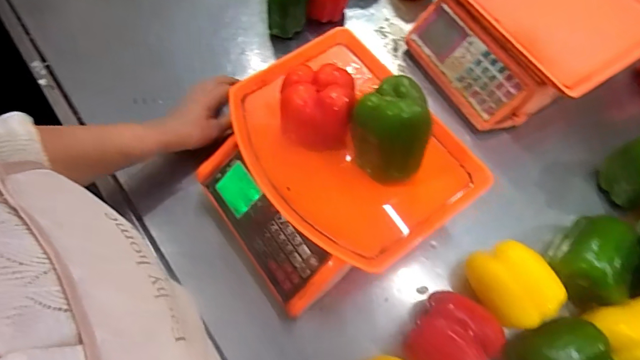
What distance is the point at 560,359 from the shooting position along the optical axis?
431mm

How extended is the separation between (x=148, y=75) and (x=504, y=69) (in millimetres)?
563

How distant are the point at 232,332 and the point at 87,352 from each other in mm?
304

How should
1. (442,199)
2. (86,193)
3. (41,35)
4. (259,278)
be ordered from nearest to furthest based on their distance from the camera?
(86,193) → (442,199) → (259,278) → (41,35)

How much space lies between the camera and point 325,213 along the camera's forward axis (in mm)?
470

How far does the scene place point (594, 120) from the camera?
71.4 centimetres

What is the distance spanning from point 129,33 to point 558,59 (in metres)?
0.697

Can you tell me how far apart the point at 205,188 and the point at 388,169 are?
259 mm

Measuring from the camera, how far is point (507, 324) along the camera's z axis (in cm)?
47.1

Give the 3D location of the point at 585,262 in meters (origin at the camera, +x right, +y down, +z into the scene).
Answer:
(0.310, 0.096, 0.478)

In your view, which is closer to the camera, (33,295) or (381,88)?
(33,295)

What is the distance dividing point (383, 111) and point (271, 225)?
212 mm

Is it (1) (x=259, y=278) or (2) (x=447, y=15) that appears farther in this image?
(2) (x=447, y=15)

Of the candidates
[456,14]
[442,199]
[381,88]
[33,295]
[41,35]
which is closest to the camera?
[33,295]

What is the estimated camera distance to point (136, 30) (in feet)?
2.394

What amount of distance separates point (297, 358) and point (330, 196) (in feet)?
0.659

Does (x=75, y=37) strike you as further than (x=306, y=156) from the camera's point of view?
Yes

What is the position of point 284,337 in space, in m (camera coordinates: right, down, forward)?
(-0.044, 0.194, 0.503)

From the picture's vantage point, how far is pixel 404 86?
1.318 ft

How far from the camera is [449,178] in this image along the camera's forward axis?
47.1 centimetres

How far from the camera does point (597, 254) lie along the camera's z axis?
1.572ft

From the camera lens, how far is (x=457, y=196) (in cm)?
46.2

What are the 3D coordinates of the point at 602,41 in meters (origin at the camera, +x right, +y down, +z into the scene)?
(0.393, -0.192, 0.567)
